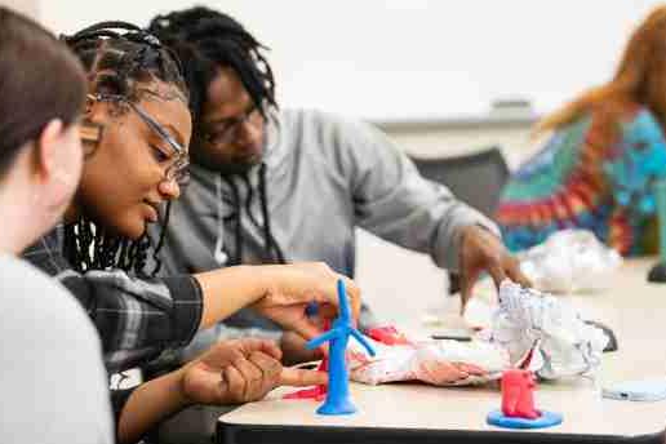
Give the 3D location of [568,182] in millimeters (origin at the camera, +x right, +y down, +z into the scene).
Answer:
(546, -91, 2896)

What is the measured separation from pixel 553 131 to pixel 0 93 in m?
2.29

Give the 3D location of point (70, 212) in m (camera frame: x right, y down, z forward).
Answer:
(-0.30, -0.01, 1.45)

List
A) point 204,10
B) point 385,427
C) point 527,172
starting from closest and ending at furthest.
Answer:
point 385,427 → point 204,10 → point 527,172

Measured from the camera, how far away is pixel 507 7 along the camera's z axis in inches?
153

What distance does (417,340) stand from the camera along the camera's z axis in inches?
66.6

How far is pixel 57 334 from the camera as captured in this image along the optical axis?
2.64 ft

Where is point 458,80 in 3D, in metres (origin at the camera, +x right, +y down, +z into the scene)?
(0.40, -0.45, 3.98)

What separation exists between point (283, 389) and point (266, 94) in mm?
821

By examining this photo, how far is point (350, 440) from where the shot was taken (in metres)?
1.22

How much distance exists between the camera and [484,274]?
2478 millimetres

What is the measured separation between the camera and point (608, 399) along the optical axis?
4.40 feet

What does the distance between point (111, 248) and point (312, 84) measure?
8.18 feet

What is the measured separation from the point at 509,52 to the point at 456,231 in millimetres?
1804

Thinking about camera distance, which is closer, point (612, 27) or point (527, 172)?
point (527, 172)

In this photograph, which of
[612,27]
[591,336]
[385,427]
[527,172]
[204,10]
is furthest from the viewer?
[612,27]

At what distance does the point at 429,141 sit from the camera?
13.3ft

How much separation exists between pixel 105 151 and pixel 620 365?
2.26 ft

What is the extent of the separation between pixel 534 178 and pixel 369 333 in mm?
1387

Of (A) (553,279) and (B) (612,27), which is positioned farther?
(B) (612,27)

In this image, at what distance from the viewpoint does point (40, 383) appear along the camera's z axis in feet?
2.60

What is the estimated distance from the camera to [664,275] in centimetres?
255

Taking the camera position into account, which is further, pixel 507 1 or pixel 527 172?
pixel 507 1
